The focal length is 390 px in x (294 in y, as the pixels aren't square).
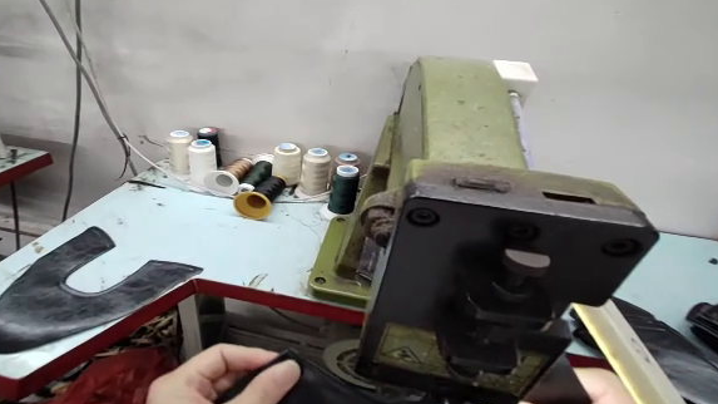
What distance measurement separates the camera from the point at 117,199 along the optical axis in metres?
0.648

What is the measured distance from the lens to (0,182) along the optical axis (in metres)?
0.677

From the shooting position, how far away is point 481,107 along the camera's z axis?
0.253 m

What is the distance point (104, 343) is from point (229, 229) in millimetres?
235

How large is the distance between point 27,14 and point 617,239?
3.046 feet

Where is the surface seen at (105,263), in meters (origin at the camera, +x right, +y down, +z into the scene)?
(-0.341, 0.109, 0.520)

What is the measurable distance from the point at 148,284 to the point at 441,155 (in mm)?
451

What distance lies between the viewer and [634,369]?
0.205m

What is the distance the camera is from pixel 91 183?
831 mm

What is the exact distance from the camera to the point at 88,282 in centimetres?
48.7

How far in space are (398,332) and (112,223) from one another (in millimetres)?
567

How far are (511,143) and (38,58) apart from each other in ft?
2.880

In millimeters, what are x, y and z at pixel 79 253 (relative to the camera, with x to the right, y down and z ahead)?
(-386, 96, 528)

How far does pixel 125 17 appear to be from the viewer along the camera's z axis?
566 millimetres

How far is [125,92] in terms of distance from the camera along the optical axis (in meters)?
0.680

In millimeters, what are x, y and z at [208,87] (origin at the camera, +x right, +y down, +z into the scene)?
(-275, -277, 655)

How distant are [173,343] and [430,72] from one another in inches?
45.23

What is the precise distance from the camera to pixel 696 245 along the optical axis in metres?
0.764
